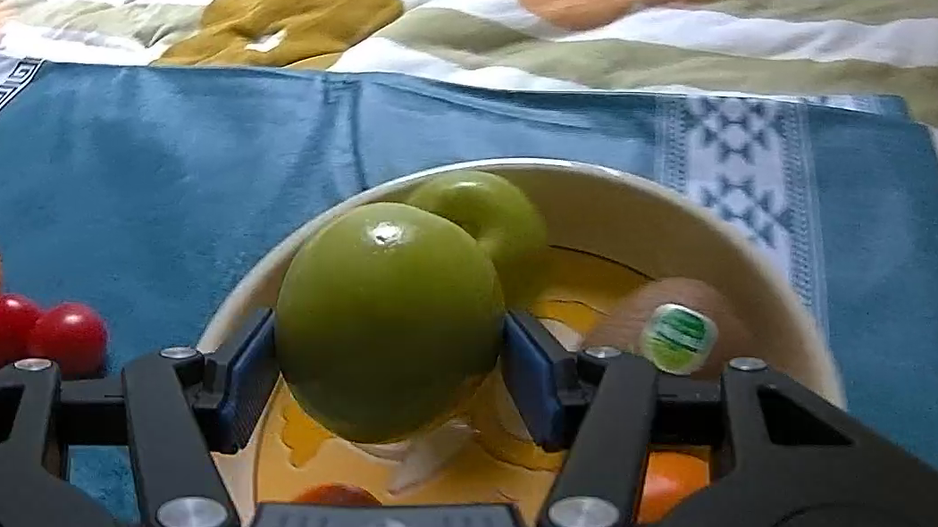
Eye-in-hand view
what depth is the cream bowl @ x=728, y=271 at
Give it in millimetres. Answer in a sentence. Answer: The distance from the camera to the cream bowl @ x=728, y=271 is 200 millimetres.
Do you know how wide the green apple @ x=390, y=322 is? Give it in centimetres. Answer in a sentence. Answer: To fit around the green apple @ x=390, y=322, the fingers should spread 4.8 centimetres.
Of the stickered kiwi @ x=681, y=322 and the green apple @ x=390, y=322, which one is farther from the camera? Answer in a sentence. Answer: Measured from the camera, the farther of the green apple @ x=390, y=322 and the stickered kiwi @ x=681, y=322 is the stickered kiwi.
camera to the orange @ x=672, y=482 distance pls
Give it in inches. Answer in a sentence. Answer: Measured from the camera, the orange @ x=672, y=482 is 5.0 inches away.
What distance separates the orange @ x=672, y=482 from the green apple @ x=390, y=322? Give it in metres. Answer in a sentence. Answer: The 3D distance between the orange @ x=672, y=482 and the green apple @ x=390, y=322 comes to 0.075 metres.
